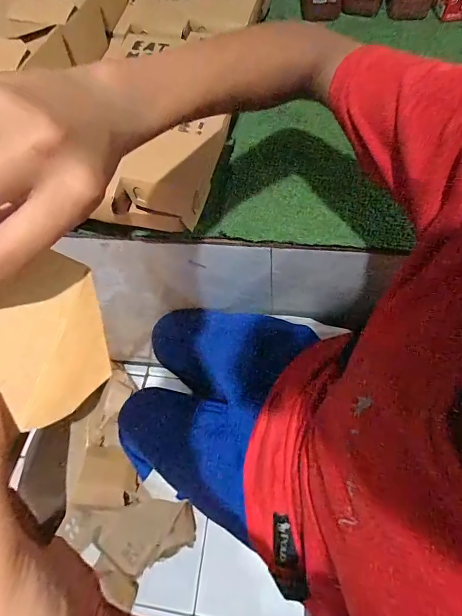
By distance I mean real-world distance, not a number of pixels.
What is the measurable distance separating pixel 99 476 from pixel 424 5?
1.45 meters

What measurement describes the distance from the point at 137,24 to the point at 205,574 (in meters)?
1.39

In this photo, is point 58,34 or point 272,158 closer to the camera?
point 58,34

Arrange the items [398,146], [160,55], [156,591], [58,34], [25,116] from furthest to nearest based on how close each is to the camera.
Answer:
[156,591], [160,55], [58,34], [398,146], [25,116]

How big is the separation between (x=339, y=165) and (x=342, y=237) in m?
0.12

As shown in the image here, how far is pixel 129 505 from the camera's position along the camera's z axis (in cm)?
127.2

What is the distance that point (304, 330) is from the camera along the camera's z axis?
2.101ft

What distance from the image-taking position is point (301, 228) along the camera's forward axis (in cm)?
46.1

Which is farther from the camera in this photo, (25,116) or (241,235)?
(241,235)

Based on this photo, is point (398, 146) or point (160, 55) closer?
point (398, 146)

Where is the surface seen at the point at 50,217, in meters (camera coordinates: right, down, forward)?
(-0.072, -0.038, 0.148)

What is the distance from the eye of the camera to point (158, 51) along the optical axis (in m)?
0.48

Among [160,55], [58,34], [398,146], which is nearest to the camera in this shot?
[398,146]

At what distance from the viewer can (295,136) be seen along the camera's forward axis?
51.7 cm

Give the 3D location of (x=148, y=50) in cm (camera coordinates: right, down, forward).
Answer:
(-12.0, -37.2, 47.6)

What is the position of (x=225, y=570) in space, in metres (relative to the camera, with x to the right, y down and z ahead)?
(-0.012, 0.734, 1.250)

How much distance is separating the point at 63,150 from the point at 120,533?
1.33 m

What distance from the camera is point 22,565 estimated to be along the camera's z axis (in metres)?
0.15

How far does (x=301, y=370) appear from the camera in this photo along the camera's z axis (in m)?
0.60

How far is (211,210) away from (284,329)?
0.26 meters

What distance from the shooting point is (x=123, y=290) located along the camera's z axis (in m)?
1.47

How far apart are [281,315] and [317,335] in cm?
8.8

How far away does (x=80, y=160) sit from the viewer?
0.14m
